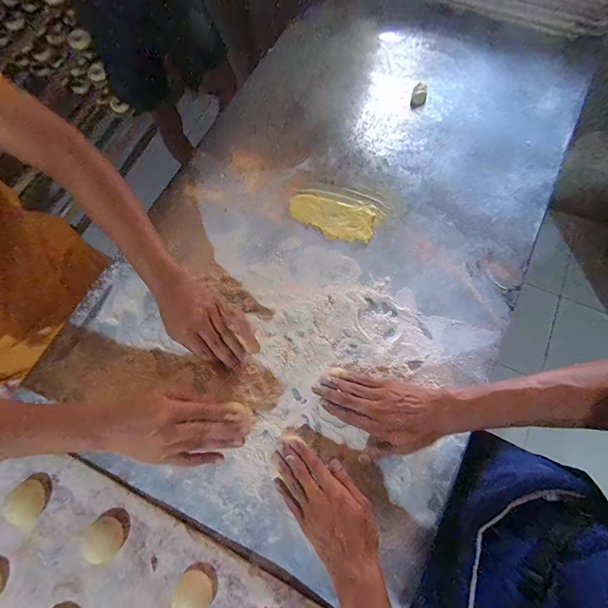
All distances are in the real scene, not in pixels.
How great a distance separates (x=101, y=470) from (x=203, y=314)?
0.26m

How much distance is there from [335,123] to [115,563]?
76.2 centimetres

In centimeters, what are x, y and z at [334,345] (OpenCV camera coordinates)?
(4.7, 6.4, 51.3)

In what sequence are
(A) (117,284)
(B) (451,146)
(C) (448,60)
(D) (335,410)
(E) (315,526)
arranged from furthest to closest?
1. (C) (448,60)
2. (B) (451,146)
3. (A) (117,284)
4. (D) (335,410)
5. (E) (315,526)

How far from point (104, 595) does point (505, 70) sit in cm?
109.8

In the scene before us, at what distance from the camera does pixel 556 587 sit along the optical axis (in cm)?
33.8

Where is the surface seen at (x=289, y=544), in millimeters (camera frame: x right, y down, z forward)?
(-19, 316, 435)

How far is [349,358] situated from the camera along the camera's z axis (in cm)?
50.7

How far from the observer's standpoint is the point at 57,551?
0.43 meters

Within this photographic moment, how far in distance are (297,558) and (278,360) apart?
25.6 centimetres

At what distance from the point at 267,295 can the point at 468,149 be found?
46.3 cm

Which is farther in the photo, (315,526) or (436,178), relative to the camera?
(436,178)

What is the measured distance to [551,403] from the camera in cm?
37.8

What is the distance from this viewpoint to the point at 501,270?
533mm

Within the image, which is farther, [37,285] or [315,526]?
[37,285]

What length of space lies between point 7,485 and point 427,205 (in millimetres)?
754

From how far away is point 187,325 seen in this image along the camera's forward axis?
1.528ft

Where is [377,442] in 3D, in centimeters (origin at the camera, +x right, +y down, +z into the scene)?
(9.9, 18.7, 44.5)

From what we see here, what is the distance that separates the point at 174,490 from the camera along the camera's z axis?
453 millimetres

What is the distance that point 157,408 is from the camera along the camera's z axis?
40.4 cm

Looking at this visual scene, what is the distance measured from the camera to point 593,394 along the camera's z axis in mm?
356

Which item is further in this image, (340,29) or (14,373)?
(340,29)

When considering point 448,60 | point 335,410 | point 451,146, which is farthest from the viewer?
point 448,60
